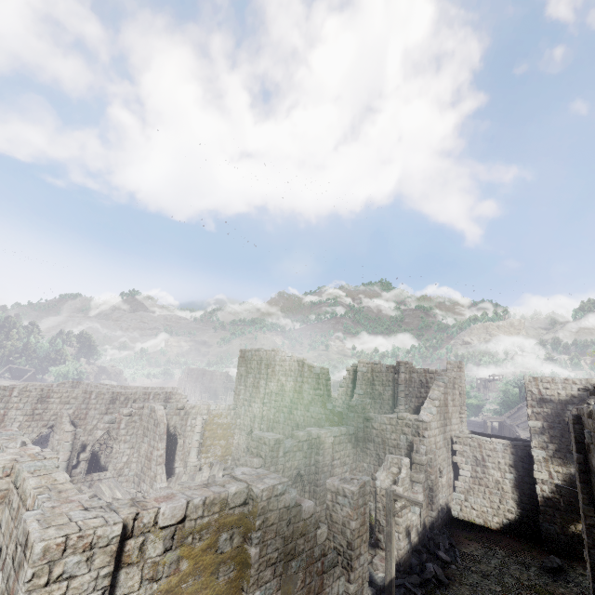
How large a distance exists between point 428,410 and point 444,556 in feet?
26.1

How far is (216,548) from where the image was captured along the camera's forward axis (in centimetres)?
720

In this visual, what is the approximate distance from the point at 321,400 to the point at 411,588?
13.4 metres

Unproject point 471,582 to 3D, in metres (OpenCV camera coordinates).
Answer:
(8.42, 13.77, 14.38)

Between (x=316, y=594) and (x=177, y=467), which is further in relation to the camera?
(x=177, y=467)

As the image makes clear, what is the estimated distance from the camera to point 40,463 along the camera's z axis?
804 centimetres

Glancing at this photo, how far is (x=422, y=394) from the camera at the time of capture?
96.1 ft

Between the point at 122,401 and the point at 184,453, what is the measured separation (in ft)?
23.7

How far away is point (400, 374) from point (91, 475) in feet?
90.1

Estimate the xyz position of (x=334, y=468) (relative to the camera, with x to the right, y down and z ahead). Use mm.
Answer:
(2426, 11272, 19656)

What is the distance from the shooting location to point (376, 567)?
1399 cm

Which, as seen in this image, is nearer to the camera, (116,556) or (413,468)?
(116,556)

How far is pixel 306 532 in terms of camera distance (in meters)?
9.73

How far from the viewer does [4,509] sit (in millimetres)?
7715

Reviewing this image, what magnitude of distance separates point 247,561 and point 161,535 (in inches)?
104

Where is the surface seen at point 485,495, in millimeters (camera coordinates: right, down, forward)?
(13487, 14153, 21312)

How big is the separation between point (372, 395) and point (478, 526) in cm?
1388

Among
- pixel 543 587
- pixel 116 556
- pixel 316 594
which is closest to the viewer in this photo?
pixel 116 556

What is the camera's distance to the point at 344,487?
1195cm

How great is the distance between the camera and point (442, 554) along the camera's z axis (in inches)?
630

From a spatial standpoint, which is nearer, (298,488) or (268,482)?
(268,482)

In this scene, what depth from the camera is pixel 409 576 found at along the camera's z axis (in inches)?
551

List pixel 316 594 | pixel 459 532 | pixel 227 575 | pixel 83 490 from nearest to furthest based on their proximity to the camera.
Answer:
1. pixel 227 575
2. pixel 316 594
3. pixel 83 490
4. pixel 459 532
